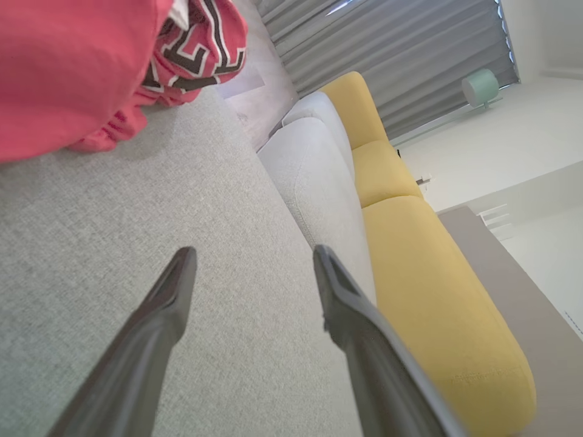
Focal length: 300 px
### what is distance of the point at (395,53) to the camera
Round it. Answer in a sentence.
It's roughly 11ft from the lens.

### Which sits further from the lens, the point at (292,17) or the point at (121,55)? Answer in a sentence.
I think the point at (292,17).

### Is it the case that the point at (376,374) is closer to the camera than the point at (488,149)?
Yes.

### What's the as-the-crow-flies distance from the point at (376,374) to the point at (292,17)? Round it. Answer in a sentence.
That's roughly 12ft.

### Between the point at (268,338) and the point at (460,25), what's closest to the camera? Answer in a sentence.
The point at (268,338) is in front.

